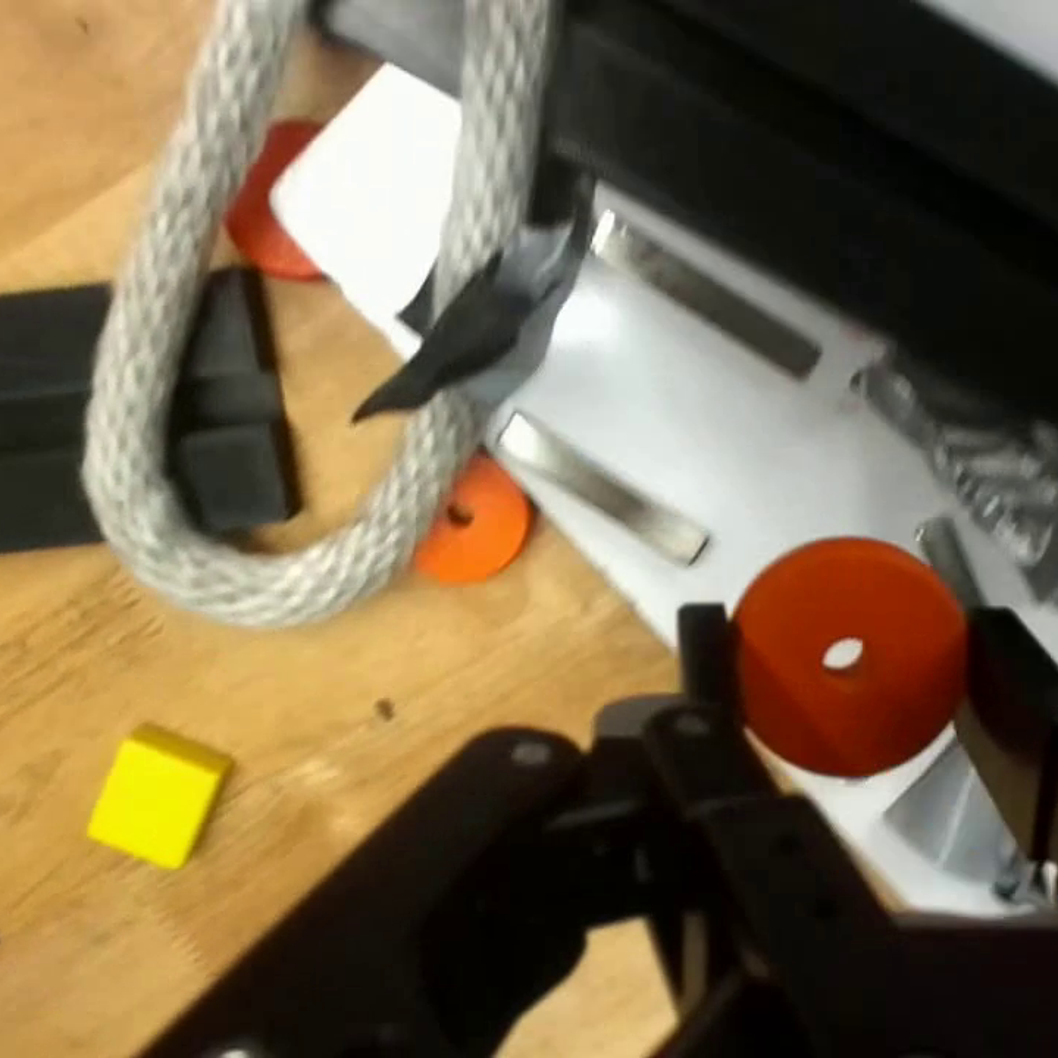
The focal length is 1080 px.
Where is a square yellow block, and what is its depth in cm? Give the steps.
Position in the image: (163, 773)
Edges: (133, 853), (183, 737)
Size in the image = sqrt((183 - 133)^2 + (853 - 737)^2) = 126 px
Physical size ≈ 3.6 cm
Distance = focal length * physical size / size in the image = 1080 * 3.6 / 126 = 30.9 cm
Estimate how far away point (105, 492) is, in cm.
25.6
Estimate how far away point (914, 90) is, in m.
0.230
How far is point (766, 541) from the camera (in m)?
0.280
